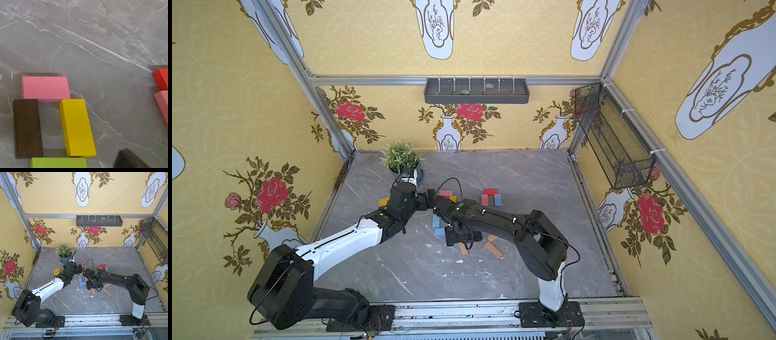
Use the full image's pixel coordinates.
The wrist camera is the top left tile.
- depth reading for the spot at (96, 46): 35.6cm
- measured depth of the spot at (34, 49): 30.9cm
- depth of the spot at (78, 25): 36.1cm
- the spot at (151, 5) depth: 44.7cm
- the spot at (158, 4) distance to camera: 45.6cm
- 3D dist the spot at (34, 49) to the spot at (96, 46): 10.0cm
- more remote of the spot at (64, 113) and the spot at (132, 24): the spot at (132, 24)
